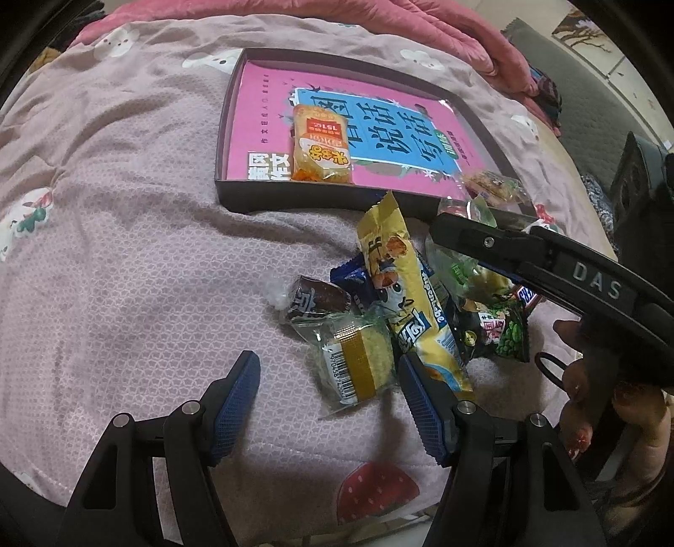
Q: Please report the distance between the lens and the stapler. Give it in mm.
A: stapler not visible
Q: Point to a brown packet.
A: (x=316, y=298)
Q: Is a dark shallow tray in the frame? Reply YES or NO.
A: YES
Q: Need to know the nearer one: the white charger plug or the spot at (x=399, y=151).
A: not in the image
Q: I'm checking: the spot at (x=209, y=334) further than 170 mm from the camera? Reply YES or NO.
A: NO
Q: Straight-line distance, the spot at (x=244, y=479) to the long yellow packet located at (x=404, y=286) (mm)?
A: 124
